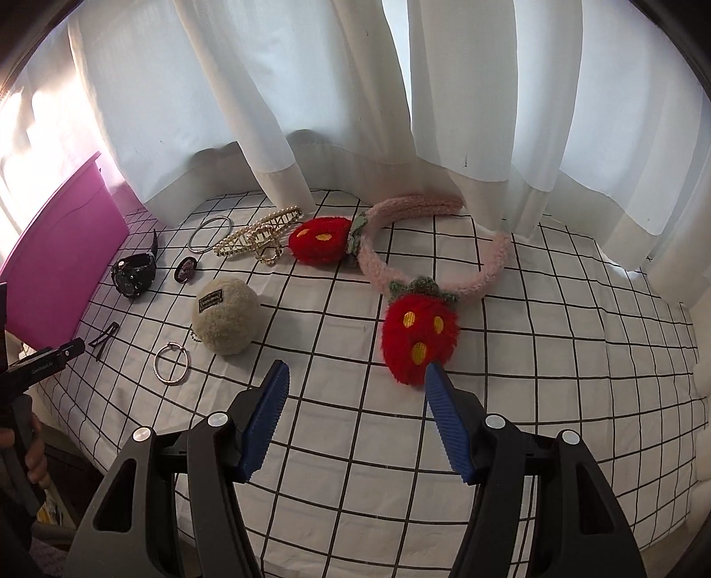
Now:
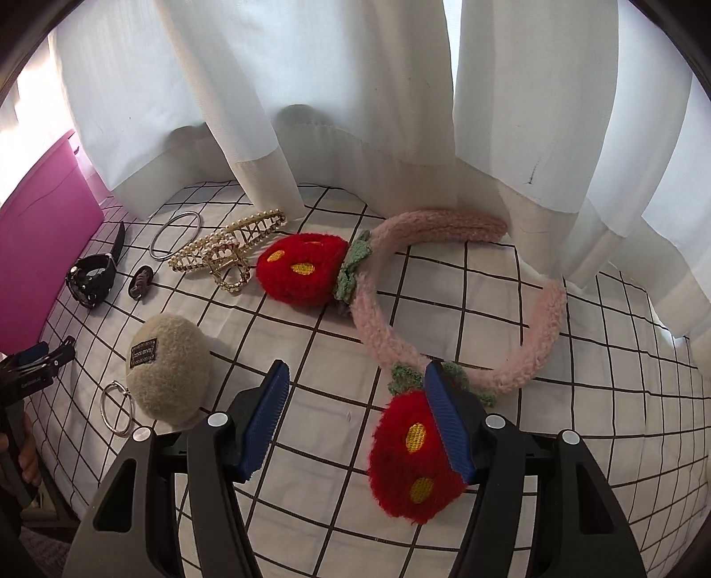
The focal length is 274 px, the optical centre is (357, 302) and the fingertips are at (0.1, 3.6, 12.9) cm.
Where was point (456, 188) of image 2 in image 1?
[421, 179]
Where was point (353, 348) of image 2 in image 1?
[361, 287]
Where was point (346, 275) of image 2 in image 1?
[353, 237]
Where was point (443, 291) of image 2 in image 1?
[419, 247]
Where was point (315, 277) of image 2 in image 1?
[333, 241]
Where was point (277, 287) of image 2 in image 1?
[307, 251]
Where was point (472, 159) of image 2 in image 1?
[428, 157]
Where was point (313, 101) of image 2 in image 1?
[314, 127]
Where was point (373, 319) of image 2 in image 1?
[373, 258]
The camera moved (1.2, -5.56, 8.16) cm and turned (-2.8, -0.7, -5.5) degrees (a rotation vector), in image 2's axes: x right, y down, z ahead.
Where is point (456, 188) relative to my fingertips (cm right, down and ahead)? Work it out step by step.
Match in image 1: (421, 179)
Lens distortion: too large to triangulate
Depth by eye: about 18.3 cm
Right of the camera: about 7.4 cm
Down from the camera: about -8.5 cm
Offset = (right, down, depth) - fingertips = (7.4, -8.5, 18.3) - (0.1, 3.6, 12.9) = (7.3, -12.1, 5.4) cm
Is that point where the fingertips would close? no
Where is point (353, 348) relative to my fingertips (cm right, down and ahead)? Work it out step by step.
Match in image 1: (361, 287)
Lens distortion: small
Corrected for the turn = (361, 287) rotated by (2.8, 0.7, 5.5) degrees = (366, 274)
Disparity in y = 274 - 348 = -74 px
Pixels from centre = 274 - 302 = -28 px
Depth = (focal length * move down - pixels from centre * move ahead) / disparity = (274 * (-5.56) - (-28) * 8.16) / (-74) = (-1523.44 - (-228.48)) / (-74) = -1294.96 / (-74) = 17.5 cm
Right of the camera = (x - centre x) * depth / focal length = (353 - 357) * 17.5 / 274 = -0.3 cm
Down from the camera = (y - centre y) * depth / focal length = (348 - 302) * 17.5 / 274 = 2.9 cm
Offset = (right, down, depth) - fingertips = (-0.3, 2.9, 17.5) - (0.1, 3.6, 12.9) = (-0.4, -0.7, 4.6) cm
Is that point where the fingertips would close? no
